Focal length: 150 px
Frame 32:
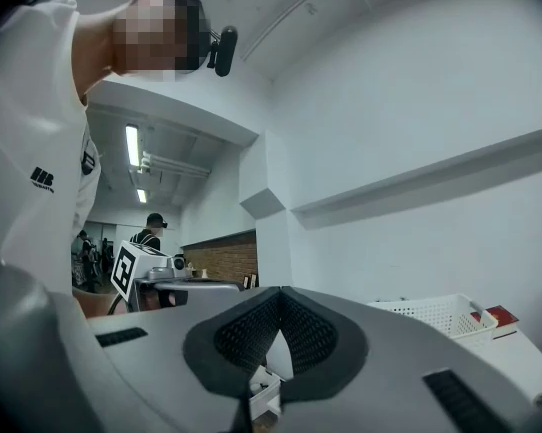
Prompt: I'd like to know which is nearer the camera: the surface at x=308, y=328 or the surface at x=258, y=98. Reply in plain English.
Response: Looking at the surface at x=308, y=328 and the surface at x=258, y=98, what sits nearer the lens is the surface at x=308, y=328.

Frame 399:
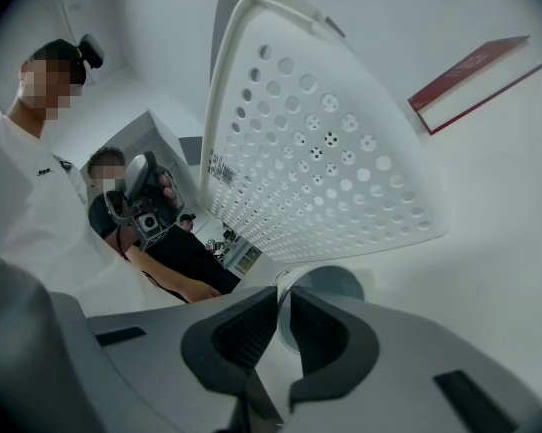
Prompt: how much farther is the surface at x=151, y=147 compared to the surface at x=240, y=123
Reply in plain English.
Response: The front-to-back separation from the surface at x=240, y=123 back to the surface at x=151, y=147 is 2.13 m.

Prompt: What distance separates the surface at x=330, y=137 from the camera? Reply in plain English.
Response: The image puts the surface at x=330, y=137 at a depth of 0.08 m.

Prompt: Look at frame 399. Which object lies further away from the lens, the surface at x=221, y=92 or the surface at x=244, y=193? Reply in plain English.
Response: From the camera's viewpoint, the farther of the surface at x=221, y=92 and the surface at x=244, y=193 is the surface at x=244, y=193.

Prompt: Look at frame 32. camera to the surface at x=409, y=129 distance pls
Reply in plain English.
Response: The camera sees the surface at x=409, y=129 at a depth of 0.50 m.

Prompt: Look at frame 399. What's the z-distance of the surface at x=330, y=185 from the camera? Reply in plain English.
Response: Measured from the camera, the surface at x=330, y=185 is 0.11 m away.

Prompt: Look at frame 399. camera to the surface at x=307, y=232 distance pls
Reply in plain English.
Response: The scene depth at the surface at x=307, y=232 is 0.18 m.

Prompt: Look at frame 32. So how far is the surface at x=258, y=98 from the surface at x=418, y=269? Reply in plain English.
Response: Measured in 3D, the distance from the surface at x=258, y=98 to the surface at x=418, y=269 is 1.87 m.

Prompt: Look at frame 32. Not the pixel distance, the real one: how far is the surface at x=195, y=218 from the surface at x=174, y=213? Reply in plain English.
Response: The actual distance between the surface at x=195, y=218 and the surface at x=174, y=213 is close to 2.06 m.

